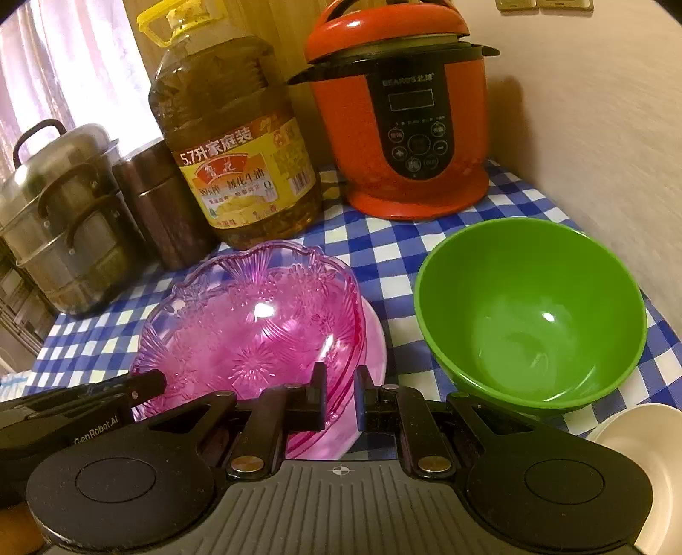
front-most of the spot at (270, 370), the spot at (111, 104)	the spot at (270, 370)
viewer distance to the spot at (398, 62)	23.4 centimetres
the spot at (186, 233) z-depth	43.4 centimetres
